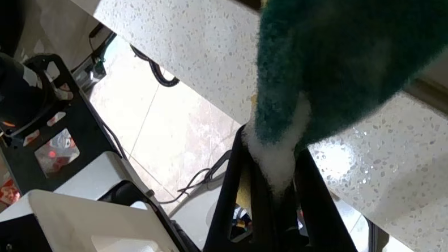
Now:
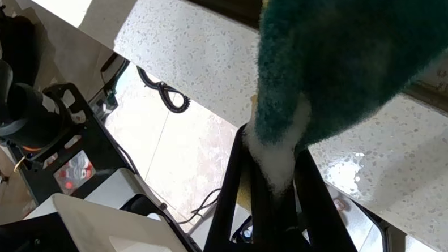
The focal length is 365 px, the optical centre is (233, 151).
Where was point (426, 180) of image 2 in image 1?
[437, 198]
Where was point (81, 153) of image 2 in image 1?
[64, 131]
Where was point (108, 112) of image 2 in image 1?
[95, 81]
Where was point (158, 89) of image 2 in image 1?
[149, 60]
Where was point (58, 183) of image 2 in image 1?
[38, 161]
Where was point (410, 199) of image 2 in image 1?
[418, 215]
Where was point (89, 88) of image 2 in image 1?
[77, 54]
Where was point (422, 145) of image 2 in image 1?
[437, 159]
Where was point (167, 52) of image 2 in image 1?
[163, 31]
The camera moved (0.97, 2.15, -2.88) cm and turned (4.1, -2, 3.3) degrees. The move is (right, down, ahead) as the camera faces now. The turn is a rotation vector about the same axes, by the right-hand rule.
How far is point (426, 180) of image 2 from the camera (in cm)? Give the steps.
Same point in image 1: (437, 198)
Lens distortion: small
Corrected for the turn = (437, 198) rotated by (-4.1, 2, -3.3) degrees = (460, 213)
Shift in x = 460 − 426 = 34 px
Pixels from centre = 460 − 233 = 227 px
Depth = (focal length × move right − pixels from centre × move ahead) / shift = (365 × 0.97 − 227 × (-2.88)) / 34 = (354.05 − (-653.76)) / 34 = 1007.81 / 34 = 29.6 cm
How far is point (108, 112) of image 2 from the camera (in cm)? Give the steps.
Same point in image 1: (95, 81)
Lens distortion: small
Corrected for the turn = (95, 81) rotated by (-4.1, 2, -3.3) degrees = (108, 116)
Shift in y = 116 − 112 = 4 px, too small to triangulate
Depth ≈ 186.3 cm
